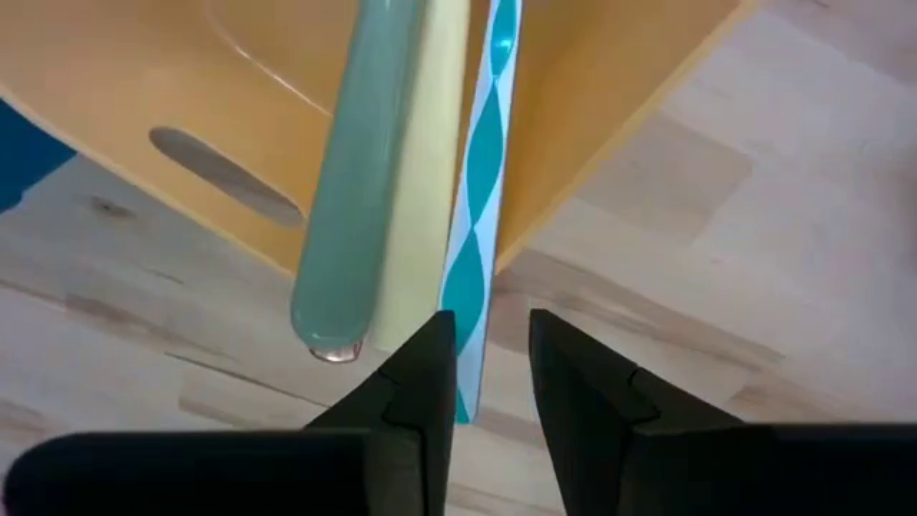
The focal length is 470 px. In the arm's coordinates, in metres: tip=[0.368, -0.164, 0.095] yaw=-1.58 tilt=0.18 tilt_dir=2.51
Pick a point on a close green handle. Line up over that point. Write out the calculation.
Close green handle: at (333, 307)
Where the gripper would land: (501, 314)
Gap right in the image ~ -0.039 m
Gap up in the image ~ 0.006 m
Image right, in the arm's axes = (cos(yaw), sin(yaw)) = (cos(-1.58), sin(-1.58)) = (-0.009, -1.000)
Image up, in the arm's axes = (-sin(yaw), cos(yaw)) = (1.000, -0.009)
Move = gap right * image right + gap up * image up = -0.039 * (-0.009, -1.000) + 0.006 * (1.000, -0.009) = (0.006, 0.039) m
Target = tip + move = (0.368, -0.164) + (0.006, 0.039) = (0.374, -0.125) m
Distance to move = sqrt(0.006**2 + 0.039**2) = 0.039 m
Already lined up (within 0.02 m)? 0.039 >= 0.02, so no
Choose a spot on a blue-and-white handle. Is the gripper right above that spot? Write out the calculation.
Blue-and-white handle: at (463, 298)
Where the gripper would land: (501, 314)
Gap right in the image ~ -0.009 m
Gap up in the image ~ 0.003 m
Image right, in the arm's axes = (cos(yaw), sin(yaw)) = (cos(-1.58), sin(-1.58)) = (-0.009, -1.000)
Image up, in the arm's axes = (-sin(yaw), cos(yaw)) = (1.000, -0.009)
Move = gap right * image right + gap up * image up = -0.009 * (-0.009, -1.000) + 0.003 * (1.000, -0.009) = (0.003, 0.009) m
Target = tip + move = (0.368, -0.164) + (0.003, 0.009) = (0.371, -0.155) m
Distance to move = sqrt(0.003**2 + 0.009**2) = 0.009 m
Lined up (within 0.02 m)? 0.009 < 0.02, so yes
